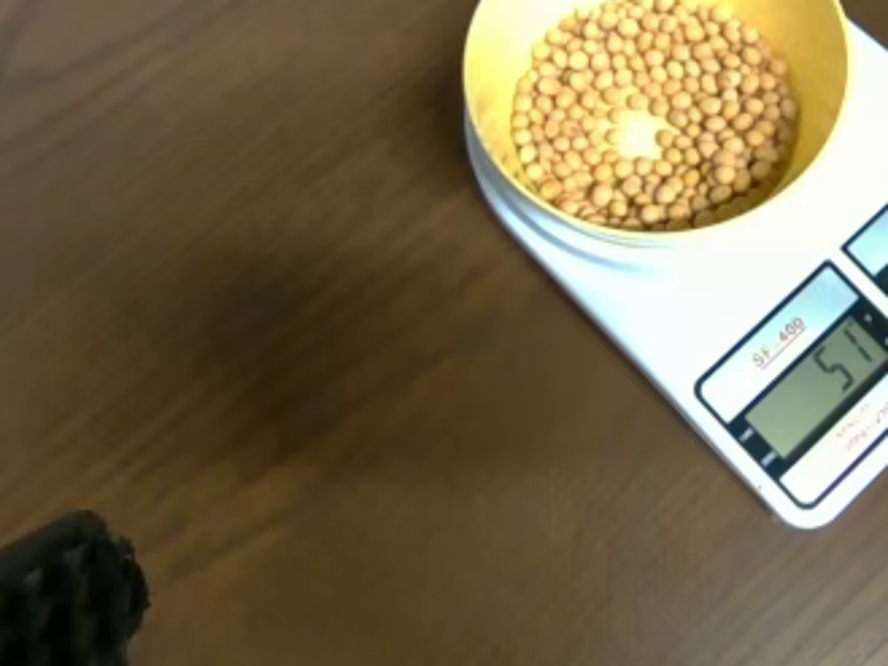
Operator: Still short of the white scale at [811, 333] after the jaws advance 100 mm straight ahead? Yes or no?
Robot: Yes.
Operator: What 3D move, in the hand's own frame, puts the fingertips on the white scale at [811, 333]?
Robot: Right 8.9 cm / down 8.2 cm / forward 18.9 cm.
